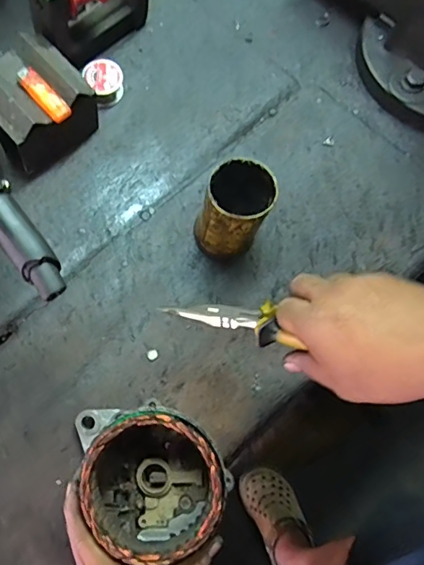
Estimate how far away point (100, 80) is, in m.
0.656
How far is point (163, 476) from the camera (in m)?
0.422
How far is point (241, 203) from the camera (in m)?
0.527
